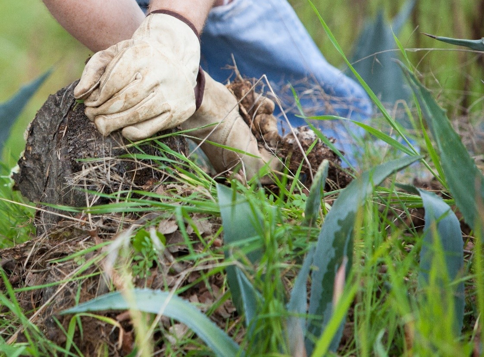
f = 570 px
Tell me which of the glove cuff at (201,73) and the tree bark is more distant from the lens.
glove cuff
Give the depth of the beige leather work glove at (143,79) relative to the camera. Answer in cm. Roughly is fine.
60
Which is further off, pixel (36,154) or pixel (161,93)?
pixel (36,154)
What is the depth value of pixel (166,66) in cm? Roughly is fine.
61
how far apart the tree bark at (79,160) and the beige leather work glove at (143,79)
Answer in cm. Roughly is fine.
11
